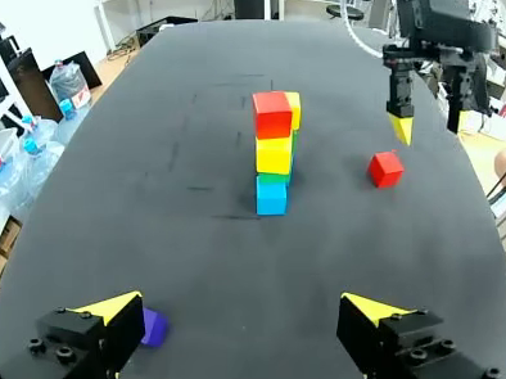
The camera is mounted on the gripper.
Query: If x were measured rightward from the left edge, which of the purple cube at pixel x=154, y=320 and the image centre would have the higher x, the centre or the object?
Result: the centre
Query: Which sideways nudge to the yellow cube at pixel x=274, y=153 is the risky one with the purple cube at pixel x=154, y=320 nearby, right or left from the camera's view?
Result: left
